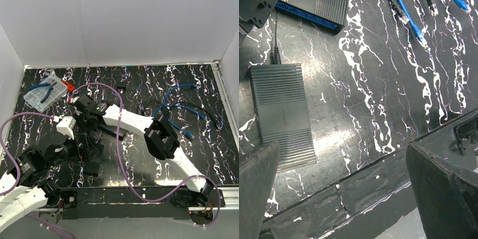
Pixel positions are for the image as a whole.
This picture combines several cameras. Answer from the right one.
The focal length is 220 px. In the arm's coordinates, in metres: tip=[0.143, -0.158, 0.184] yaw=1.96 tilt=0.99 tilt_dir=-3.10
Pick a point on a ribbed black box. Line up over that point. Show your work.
Ribbed black box: pixel (282, 117)
Where the gripper would land: (290, 137)
Error right in the image ≈ -0.009 m
Error up in the image ≈ 0.028 m
Image right, in the arm's axes = (cos(yaw), sin(yaw)) = (cos(1.96), sin(1.96)) = (-0.379, 0.925)
Image up, in the arm's axes = (-sin(yaw), cos(yaw)) = (-0.925, -0.379)
Move = error right × image right + error up × image up = -0.009 × (-0.379, 0.925) + 0.028 × (-0.925, -0.379) = (-0.022, -0.019) m
New position = tip + move = (0.143, -0.158) + (-0.022, -0.019) = (0.121, -0.177) m
Distance to move = √((-0.022)² + (-0.019)²) = 0.029 m
Lined up to begin with (within 0.02 m)? 0.029 ≥ 0.02, so no
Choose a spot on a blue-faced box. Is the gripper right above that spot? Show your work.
Blue-faced box: pixel (312, 10)
Where the gripper would land: (290, 137)
Error right in the image ≈ 0.031 m
Error up in the image ≈ 0.181 m
Image right, in the arm's axes = (cos(yaw), sin(yaw)) = (cos(1.96), sin(1.96)) = (-0.379, 0.925)
Image up, in the arm's axes = (-sin(yaw), cos(yaw)) = (-0.925, -0.379)
Move = error right × image right + error up × image up = 0.031 × (-0.379, 0.925) + 0.181 × (-0.925, -0.379) = (-0.179, -0.040) m
New position = tip + move = (0.143, -0.158) + (-0.179, -0.040) = (-0.036, -0.198) m
Distance to move = √((-0.179)² + (-0.040)²) = 0.183 m
Lined up (within 0.02 m)? 0.183 ≥ 0.02, so no
